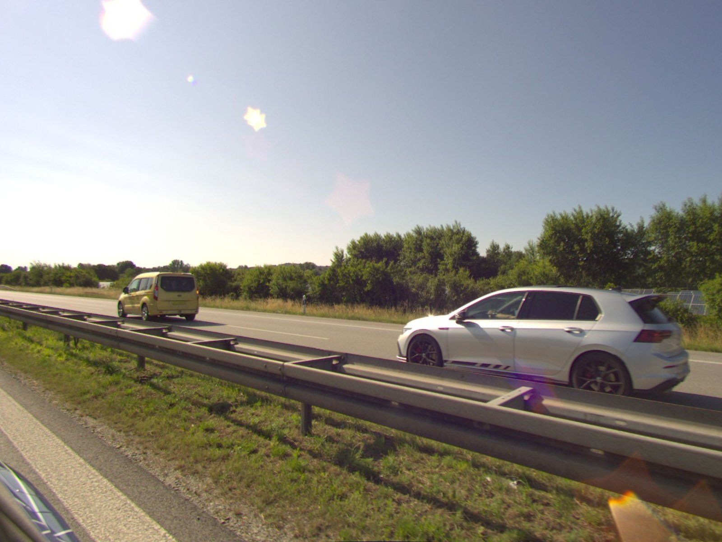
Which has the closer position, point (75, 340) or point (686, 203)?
point (75, 340)

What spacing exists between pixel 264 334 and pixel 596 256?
232 feet

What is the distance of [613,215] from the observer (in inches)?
2791

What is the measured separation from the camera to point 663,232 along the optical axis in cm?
6197

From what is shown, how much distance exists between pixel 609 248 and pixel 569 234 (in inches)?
267

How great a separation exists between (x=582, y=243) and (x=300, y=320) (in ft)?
208

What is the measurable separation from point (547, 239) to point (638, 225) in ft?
45.5

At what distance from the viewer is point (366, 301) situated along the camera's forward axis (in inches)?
1319

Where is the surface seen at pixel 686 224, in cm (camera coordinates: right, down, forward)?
(4481, -621, 5994)

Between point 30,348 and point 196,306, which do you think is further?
point 196,306

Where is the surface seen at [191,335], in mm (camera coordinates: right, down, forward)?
(-4774, 1766, 12953)

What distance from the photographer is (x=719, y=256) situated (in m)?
56.4

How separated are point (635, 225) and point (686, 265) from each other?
40.1 ft

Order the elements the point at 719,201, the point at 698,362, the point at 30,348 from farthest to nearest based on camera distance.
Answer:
1. the point at 719,201
2. the point at 30,348
3. the point at 698,362

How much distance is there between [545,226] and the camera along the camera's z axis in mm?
76632

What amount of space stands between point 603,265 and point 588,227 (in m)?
6.35

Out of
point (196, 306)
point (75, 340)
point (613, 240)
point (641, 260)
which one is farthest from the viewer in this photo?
point (613, 240)

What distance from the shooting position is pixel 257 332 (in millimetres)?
14074

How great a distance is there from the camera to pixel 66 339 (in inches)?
443

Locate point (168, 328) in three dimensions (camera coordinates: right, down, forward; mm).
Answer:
(-6294, 1827, 15063)

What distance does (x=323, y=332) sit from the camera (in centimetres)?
1495

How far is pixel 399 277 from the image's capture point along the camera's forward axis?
32092mm

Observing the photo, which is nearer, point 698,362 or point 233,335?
point 698,362
